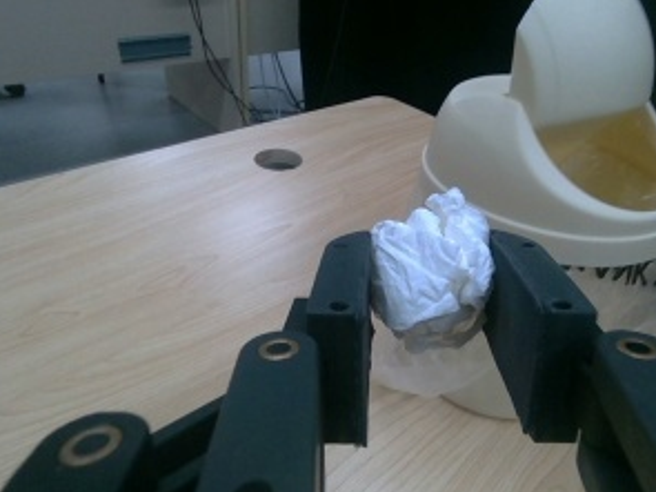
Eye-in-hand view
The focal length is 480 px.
Input: Estimate how far the point at (312, 43) lies from the crumpled white paper wad located at (434, 266) in the physical scene. Report lengths in centimetres.
Output: About 146.5 centimetres
Input: Please tell me the depth of the crumpled white paper wad located at (434, 266) as seen from the camera. Report lengths in centimetres.
Output: About 9.4 centimetres
Input: From where this photo was taken, how far away is the point at (401, 148), in centimetres?
Output: About 56.1 centimetres
Input: Say the depth of the point at (312, 43). Report lengths in centimetres.
Output: About 142.9 centimetres
Input: Say the depth of the point at (543, 23). Report lengths in centimetres.
Output: About 18.5 centimetres
